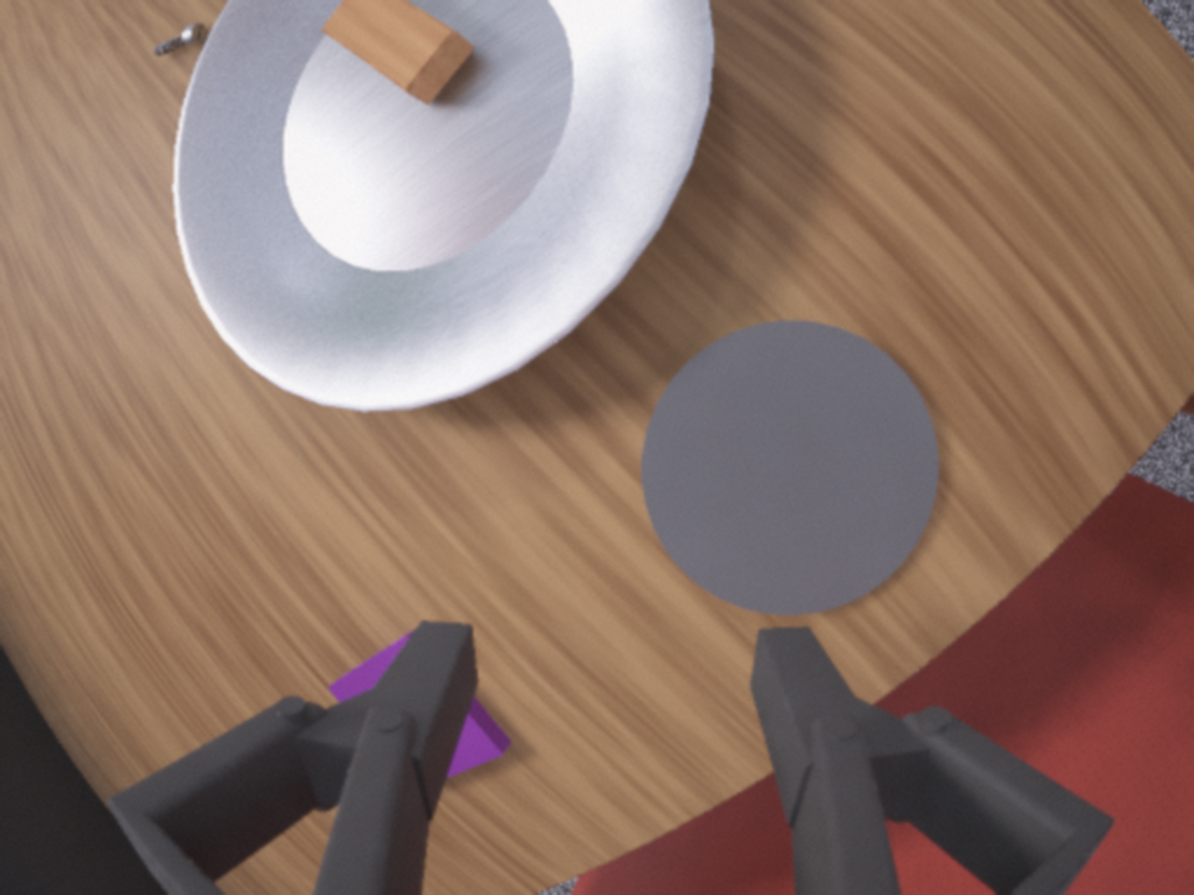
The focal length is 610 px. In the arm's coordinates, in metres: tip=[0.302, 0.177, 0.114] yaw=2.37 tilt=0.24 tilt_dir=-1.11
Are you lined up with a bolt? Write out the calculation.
Bolt: pixel (190, 38)
Spot straight below the gripper: (675, 532)
Error right in the image ~ -0.212 m
Error up in the image ~ 0.199 m
Image right, in the arm's axes = (cos(yaw), sin(yaw)) = (cos(2.37), sin(2.37)) = (-0.717, 0.697)
Image up, in the arm's axes = (-sin(yaw), cos(yaw)) = (-0.697, -0.717)
Move = error right * image right + error up * image up = -0.212 * (-0.717, 0.697) + 0.199 * (-0.697, -0.717) = (0.013, -0.290) m
Target = tip + move = (0.302, 0.177) + (0.013, -0.290) = (0.315, -0.113) m
Distance to move = sqrt(0.013**2 + (-0.290)**2) = 0.290 m
Lined up (within 0.02 m)? 0.290 >= 0.02, so no
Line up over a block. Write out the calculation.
Block: pixel (399, 43)
Spot straight below the gripper: (675, 532)
Error right in the image ~ -0.085 m
Error up in the image ~ 0.152 m
Image right, in the arm's axes = (cos(yaw), sin(yaw)) = (cos(2.37), sin(2.37)) = (-0.717, 0.697)
Image up, in the arm's axes = (-sin(yaw), cos(yaw)) = (-0.697, -0.717)
Move = error right * image right + error up * image up = -0.085 * (-0.717, 0.697) + 0.152 * (-0.697, -0.717) = (-0.045, -0.168) m
Target = tip + move = (0.302, 0.177) + (-0.045, -0.168) = (0.257, 0.009) m
Distance to move = sqrt((-0.045)**2 + (-0.168)**2) = 0.174 m
Lined up before moving (within 0.02 m)? 0.174 >= 0.02, so no
